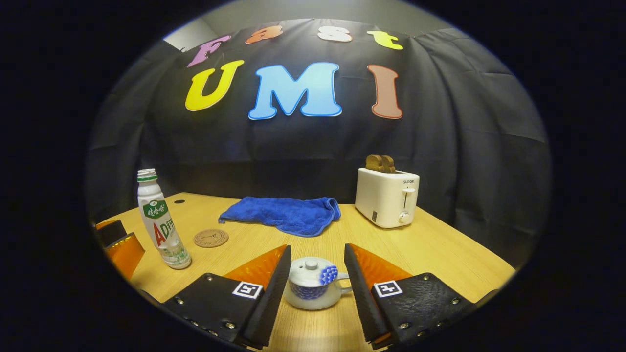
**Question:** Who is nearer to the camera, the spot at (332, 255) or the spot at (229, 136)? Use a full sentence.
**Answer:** Of the spot at (332, 255) and the spot at (229, 136), the camera is closer to the spot at (332, 255).

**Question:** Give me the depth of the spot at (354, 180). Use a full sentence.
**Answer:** In this image, the depth of the spot at (354, 180) is roughly 0.612 meters.

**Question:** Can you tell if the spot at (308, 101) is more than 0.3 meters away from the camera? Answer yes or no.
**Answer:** Yes

